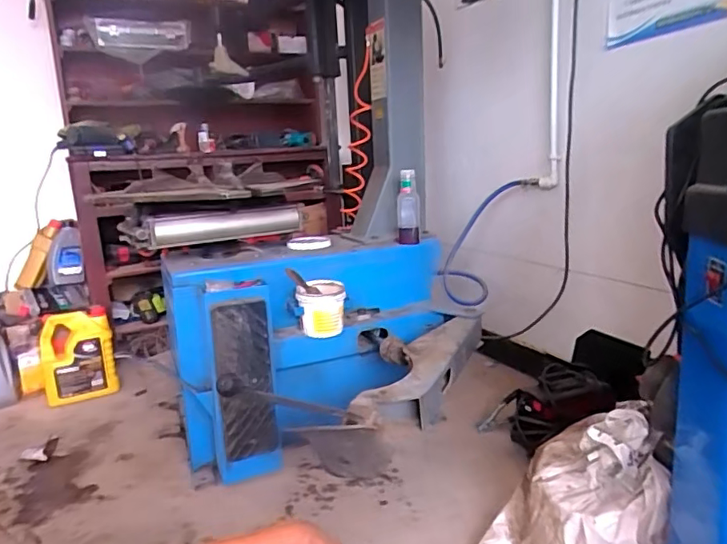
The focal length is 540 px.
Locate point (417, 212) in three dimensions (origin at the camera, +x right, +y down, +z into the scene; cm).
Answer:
(15.5, -17.1, 153.5)

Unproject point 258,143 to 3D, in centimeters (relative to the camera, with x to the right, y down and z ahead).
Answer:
(-44.0, -53.7, 223.9)

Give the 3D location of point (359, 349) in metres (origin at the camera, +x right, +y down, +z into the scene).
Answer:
(-0.012, 0.206, 1.428)

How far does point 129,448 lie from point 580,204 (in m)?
1.52

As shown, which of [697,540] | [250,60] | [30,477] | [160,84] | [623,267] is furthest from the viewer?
[250,60]

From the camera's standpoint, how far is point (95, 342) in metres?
1.81

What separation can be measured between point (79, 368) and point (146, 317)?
1.235ft

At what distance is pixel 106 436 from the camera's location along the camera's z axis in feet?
5.30

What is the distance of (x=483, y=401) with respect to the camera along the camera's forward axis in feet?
5.43

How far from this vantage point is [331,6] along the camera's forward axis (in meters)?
1.96

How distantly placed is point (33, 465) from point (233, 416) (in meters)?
0.66

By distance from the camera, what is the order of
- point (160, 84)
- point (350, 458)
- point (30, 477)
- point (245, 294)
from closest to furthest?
point (350, 458) < point (245, 294) < point (30, 477) < point (160, 84)

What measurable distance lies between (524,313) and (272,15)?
1701 millimetres

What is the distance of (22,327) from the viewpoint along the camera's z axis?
1.88 metres

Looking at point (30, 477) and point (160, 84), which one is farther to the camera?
point (160, 84)

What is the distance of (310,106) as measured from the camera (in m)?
2.37

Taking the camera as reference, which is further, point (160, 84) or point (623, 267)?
point (160, 84)

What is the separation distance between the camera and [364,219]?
1.72m

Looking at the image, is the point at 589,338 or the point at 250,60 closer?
the point at 589,338

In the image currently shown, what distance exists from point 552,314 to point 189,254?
1121 millimetres

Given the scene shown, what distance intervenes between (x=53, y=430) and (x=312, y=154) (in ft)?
4.69

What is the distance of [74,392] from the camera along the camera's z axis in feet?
6.04

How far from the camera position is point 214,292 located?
121.0 cm
